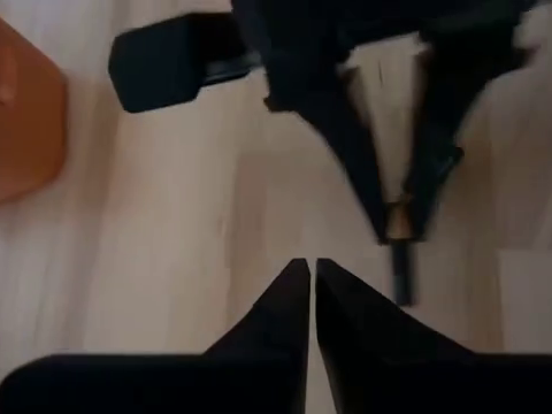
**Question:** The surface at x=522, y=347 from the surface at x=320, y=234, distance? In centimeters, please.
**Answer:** 10.1

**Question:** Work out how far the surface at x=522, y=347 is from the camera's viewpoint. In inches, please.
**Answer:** 6.0

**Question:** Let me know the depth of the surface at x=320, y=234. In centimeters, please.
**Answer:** 19.8

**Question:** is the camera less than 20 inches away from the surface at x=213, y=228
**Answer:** yes

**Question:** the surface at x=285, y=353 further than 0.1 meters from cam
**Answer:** no

